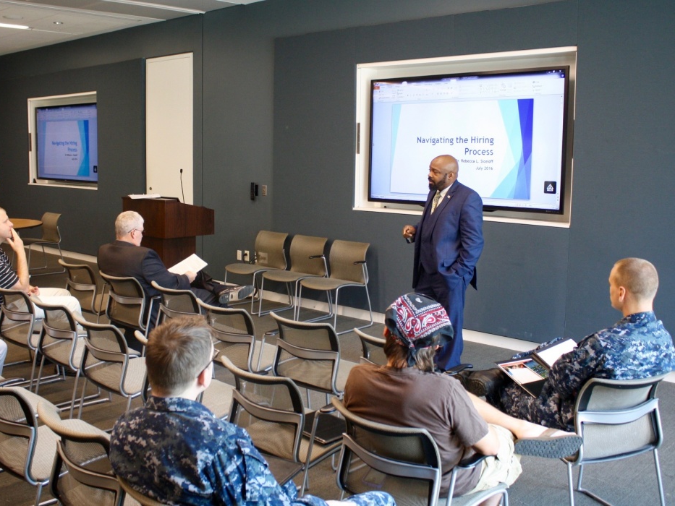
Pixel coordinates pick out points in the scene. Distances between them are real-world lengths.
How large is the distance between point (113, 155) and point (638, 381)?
900 cm

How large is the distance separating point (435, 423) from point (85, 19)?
28.9 ft

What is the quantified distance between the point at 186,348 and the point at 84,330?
9.23 ft

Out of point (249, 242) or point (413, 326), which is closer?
point (413, 326)

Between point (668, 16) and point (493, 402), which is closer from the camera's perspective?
point (493, 402)

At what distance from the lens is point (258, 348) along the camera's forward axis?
546 cm

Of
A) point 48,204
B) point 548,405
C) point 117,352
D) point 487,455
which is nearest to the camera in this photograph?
point 487,455

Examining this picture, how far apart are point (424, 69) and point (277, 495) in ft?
18.0

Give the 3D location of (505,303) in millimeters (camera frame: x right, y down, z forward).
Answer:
(1489, 452, 6062)

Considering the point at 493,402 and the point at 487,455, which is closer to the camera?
the point at 487,455

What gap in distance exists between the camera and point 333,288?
20.9ft

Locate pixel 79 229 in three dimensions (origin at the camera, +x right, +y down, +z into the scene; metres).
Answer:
(-4.16, -0.38, 10.96)

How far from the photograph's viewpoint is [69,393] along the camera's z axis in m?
4.69

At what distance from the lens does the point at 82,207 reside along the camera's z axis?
1086 cm

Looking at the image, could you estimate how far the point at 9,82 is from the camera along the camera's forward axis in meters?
12.4

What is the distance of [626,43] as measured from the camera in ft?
17.1

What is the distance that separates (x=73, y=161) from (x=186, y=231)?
16.6ft

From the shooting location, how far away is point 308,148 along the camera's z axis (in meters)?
7.46

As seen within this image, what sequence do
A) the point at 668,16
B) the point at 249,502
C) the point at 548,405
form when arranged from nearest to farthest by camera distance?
the point at 249,502
the point at 548,405
the point at 668,16

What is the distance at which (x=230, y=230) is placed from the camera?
8464mm

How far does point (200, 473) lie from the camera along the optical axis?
69.9 inches

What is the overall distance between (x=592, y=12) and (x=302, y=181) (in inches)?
135

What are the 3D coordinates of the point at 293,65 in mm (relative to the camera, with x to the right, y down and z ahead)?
(-488, -2076, 7527)
